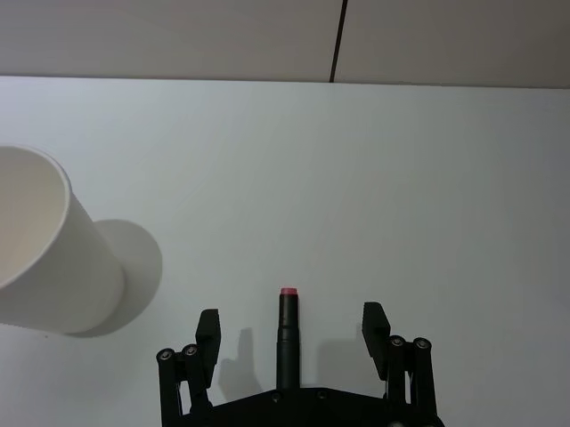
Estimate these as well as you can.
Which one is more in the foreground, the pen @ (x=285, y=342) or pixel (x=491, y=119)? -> The pen @ (x=285, y=342).
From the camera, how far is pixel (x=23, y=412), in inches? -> 10.2 inches.
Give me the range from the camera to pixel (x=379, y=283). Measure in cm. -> 32.0 centimeters.
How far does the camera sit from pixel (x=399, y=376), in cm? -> 13.5 centimeters.
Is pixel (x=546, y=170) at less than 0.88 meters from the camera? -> Yep.
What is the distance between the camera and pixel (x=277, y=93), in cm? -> 41.5 centimeters.
